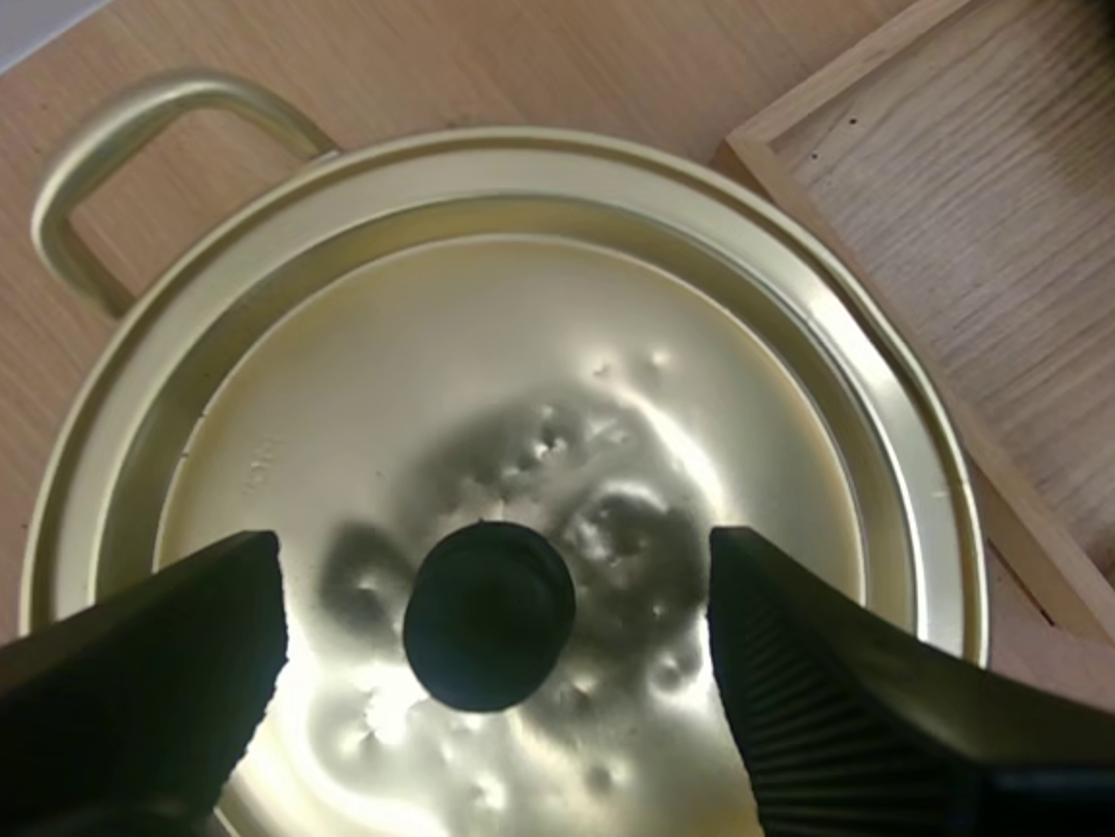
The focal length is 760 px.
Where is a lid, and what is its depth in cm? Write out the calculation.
Pixel: (553, 333)
Edges: (47, 483), (967, 483)
Size in the image = 967 − 47 = 920 px
Real size ≈ 16.7 cm
Distance from the camera = focal length × real size ÷ size in the image = 760 × 16.7 ÷ 920 = 13.8 cm
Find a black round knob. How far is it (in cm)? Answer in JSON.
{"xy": [489, 613], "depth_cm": 10.8}
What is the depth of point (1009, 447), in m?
0.20
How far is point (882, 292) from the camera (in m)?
0.21
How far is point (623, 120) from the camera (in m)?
0.22
